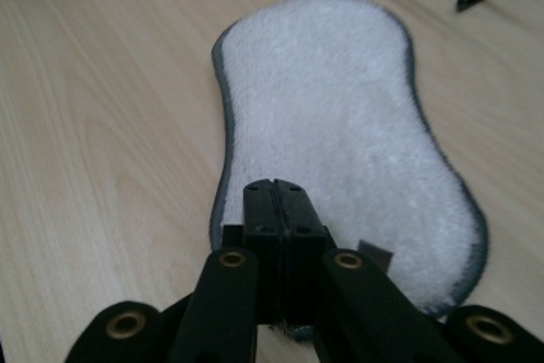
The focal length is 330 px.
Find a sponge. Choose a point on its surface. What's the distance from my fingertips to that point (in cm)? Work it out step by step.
Where the fingertips would meet: pixel (264, 200), depth ≈ 11.2 cm
Sponge: pixel (328, 132), depth ≈ 13.6 cm
Forward = object depth - fingertip depth = 13.6 - 11.2 = 2.4 cm
Right of the fingertips ≈ 2.9 cm
Down from the fingertips ≈ -2.7 cm
Total distance = √(forward² + right² + down²) = √(2.4² + 2.9² + (-2.7)²) = 4.6 cm
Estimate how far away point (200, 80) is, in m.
0.179
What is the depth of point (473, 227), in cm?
11.5
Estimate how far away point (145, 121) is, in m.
0.170
